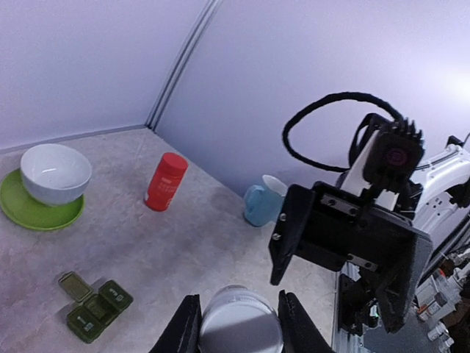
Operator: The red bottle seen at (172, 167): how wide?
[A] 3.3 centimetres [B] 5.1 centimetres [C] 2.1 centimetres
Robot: [B]
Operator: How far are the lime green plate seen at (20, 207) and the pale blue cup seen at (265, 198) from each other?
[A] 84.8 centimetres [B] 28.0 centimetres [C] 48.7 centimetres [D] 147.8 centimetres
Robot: [C]
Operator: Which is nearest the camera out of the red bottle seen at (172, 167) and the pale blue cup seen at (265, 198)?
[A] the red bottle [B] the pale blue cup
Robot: [A]
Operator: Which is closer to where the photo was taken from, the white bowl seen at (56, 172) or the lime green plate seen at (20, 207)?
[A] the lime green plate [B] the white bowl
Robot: [A]
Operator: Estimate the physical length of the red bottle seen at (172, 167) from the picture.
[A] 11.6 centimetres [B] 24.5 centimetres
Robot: [A]
